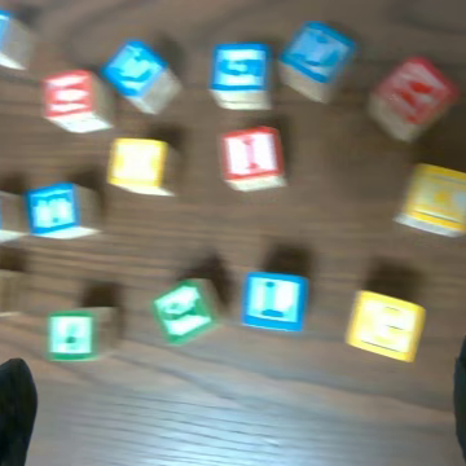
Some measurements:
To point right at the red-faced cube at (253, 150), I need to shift 0.011 metres to the right and 0.011 metres up.
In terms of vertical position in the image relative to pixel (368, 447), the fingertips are further up.
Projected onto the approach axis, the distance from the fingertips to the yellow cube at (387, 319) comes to 0.111 metres.
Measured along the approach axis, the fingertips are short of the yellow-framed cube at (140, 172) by 0.181 metres.
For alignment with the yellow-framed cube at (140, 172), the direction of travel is left.
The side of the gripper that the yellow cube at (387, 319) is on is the right.
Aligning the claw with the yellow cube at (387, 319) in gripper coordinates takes 0.081 metres to the right and 0.063 metres down.
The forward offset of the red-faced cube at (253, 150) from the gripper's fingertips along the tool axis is 0.173 metres.
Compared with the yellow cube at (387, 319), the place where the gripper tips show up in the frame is lower.
